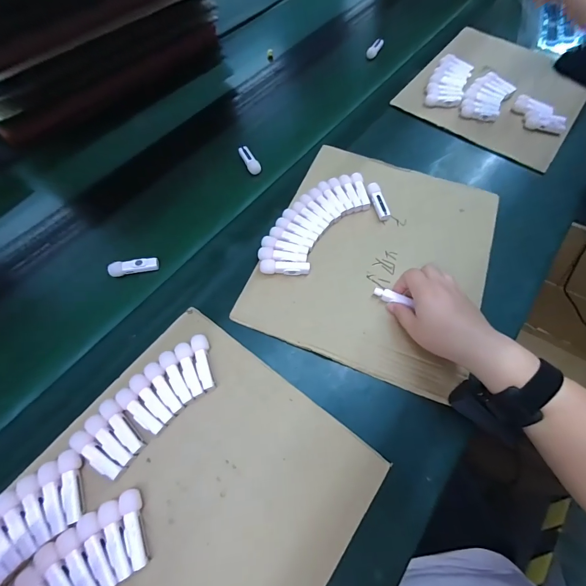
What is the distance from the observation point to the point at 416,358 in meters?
0.40

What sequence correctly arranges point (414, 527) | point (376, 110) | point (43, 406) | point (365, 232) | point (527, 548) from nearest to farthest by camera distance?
point (414, 527) → point (43, 406) → point (365, 232) → point (376, 110) → point (527, 548)

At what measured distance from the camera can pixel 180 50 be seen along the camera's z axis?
2.293 ft

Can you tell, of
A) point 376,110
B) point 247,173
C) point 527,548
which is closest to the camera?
point 247,173

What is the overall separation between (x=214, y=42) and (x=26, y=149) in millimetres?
453

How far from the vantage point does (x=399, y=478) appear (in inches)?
13.38

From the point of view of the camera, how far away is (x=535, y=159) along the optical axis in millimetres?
552

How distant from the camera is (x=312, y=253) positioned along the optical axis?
45.8cm

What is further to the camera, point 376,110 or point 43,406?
point 376,110

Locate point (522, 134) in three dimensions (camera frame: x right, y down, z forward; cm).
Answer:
(40.5, -28.0, 58.1)

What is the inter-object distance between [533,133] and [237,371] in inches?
25.24

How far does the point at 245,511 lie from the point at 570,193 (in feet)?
2.07

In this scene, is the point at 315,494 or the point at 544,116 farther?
the point at 544,116

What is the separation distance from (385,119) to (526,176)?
0.26 meters

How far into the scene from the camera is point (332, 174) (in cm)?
52.6

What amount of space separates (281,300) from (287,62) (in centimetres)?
56.0

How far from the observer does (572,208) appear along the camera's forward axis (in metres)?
0.50

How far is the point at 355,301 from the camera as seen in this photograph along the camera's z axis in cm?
43.0

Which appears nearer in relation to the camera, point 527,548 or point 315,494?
point 315,494

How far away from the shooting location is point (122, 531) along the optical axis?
0.994ft

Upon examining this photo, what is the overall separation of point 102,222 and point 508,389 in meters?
0.57

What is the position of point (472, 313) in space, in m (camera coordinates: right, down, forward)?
(0.190, 0.021, 0.349)

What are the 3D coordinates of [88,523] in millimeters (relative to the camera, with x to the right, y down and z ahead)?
(-190, 214, 307)
